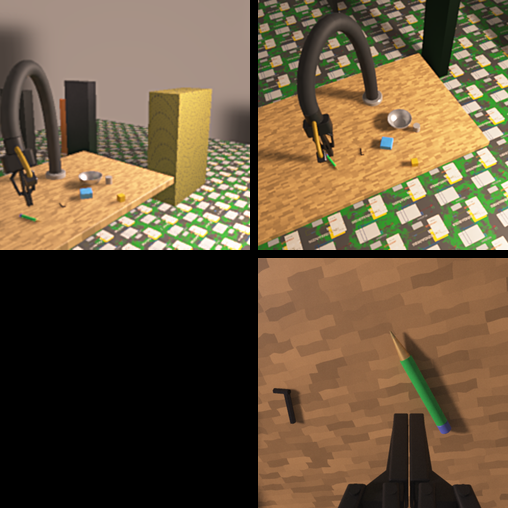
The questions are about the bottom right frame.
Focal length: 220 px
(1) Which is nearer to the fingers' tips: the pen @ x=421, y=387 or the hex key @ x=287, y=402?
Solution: the pen
